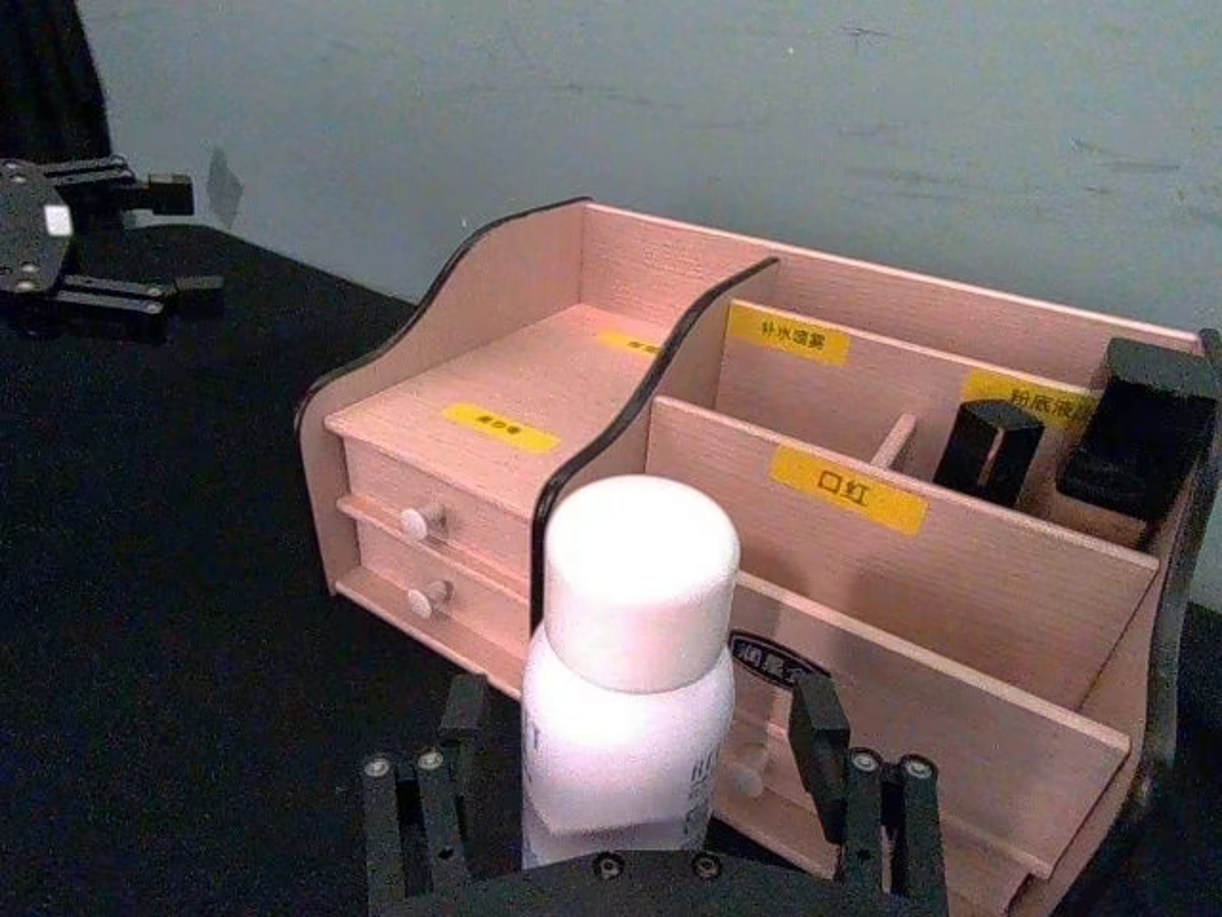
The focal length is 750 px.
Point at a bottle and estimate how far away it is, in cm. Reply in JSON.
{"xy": [631, 677], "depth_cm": 13.2}
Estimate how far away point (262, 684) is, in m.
0.280
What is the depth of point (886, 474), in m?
0.233
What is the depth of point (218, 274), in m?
0.660
